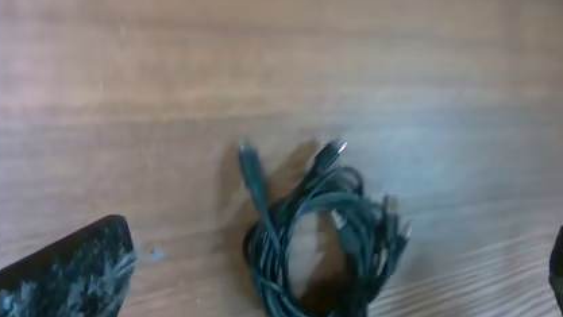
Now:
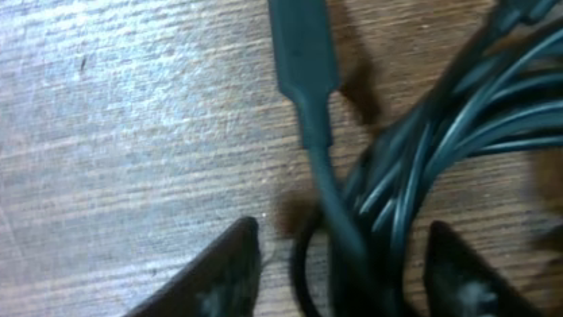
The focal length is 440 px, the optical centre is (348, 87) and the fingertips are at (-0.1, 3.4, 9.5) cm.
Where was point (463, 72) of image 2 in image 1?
[307, 183]
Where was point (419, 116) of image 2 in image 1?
[294, 196]
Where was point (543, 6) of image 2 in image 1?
[327, 165]
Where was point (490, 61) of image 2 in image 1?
[315, 180]
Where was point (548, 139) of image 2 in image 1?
[325, 207]
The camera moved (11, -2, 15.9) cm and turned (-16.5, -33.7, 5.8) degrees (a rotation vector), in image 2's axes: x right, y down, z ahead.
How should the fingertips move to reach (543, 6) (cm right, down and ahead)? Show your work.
Same point in image 1: (327, 165)
Lens distortion: small
With the camera's turn undone = (327, 165) rotated by (16.5, 33.7, -5.8) degrees = (615, 23)
Disparity in x = 615 - 543 = 72 px
Pixels from centre = 615 - 348 = 267 px
Depth = (focal length * move right - pixels from centre * move ahead) / disparity = (440 * 11 - 267 * 15.9) / 72 = (4840 - 4245.3) / 72 = 594.7 / 72 = 8.3 cm
Right of the camera = (x - centre x) * depth / focal length = (543 - 348) * 8.3 / 440 = 3.7 cm
Down from the camera = (y - centre y) * depth / focal length = (6 - 87) * 8.3 / 440 = -1.5 cm
From the fingertips = (right, down, depth) - fingertips = (3.7, -1.5, 8.3) - (-0.1, 3.4, 9.5) = (3.8, -4.9, -1.2) cm
Between the fingers? no
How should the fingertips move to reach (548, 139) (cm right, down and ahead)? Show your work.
Same point in image 1: (325, 207)
Lens distortion: small
With the camera's turn undone = (325, 207) rotated by (16.5, 33.7, -5.8) degrees = (614, 70)
Disparity in y = 70 - 139 = -69 px
Pixels from centre = 70 - 87 = -17 px
Depth = (focal length * move down - pixels from centre * move ahead) / disparity = (440 * (-2) - (-17) * 15.9) / (-69) = (-880 - (-270.3)) / (-69) = -609.7 / (-69) = 8.8 cm
Right of the camera = (x - centre x) * depth / focal length = (548 - 348) * 8.8 / 440 = 4.0 cm
Down from the camera = (y - centre y) * depth / focal length = (139 - 87) * 8.8 / 440 = 1.0 cm
From the fingertips = (right, down, depth) - fingertips = (4.0, 1.0, 8.8) - (-0.1, 3.4, 9.5) = (4.1, -2.4, -0.7) cm
Between the fingers? no
